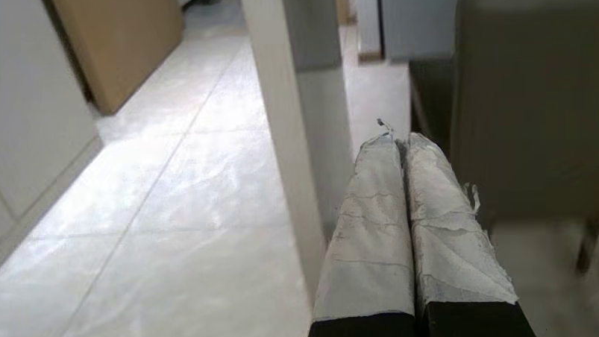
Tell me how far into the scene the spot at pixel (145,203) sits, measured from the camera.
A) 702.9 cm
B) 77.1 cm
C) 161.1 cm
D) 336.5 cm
C
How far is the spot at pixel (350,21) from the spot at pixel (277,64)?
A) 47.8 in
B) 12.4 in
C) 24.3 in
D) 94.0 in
D
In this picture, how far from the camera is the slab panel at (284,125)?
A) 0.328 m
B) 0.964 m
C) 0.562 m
C
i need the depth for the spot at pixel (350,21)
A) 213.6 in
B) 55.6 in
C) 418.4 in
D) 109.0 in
D
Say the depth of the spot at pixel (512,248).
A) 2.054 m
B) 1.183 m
B
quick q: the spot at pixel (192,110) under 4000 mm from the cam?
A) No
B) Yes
B
